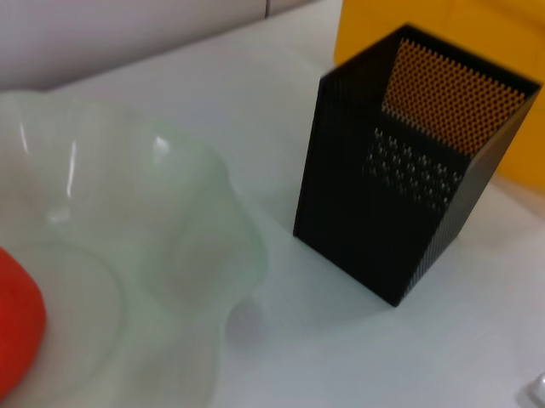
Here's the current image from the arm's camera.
Question: Length of the straight line joining the surface at (186, 188) and the surface at (47, 161), in mm?
Answer: 82

Question: Now determine: the pen holder located at (400, 170) or the surface at (20, 38), which is farther from the camera? Not visible? Then just say unknown.
Answer: surface at (20, 38)

Question: Point to the trash can, then give the depth in mm. Not visible? Then just say unknown.
Answer: (375, 178), 227 mm

Question: If I drew a straight line from the surface at (301, 117) to the surface at (384, 339), how long would it be, in mm?
Answer: 176

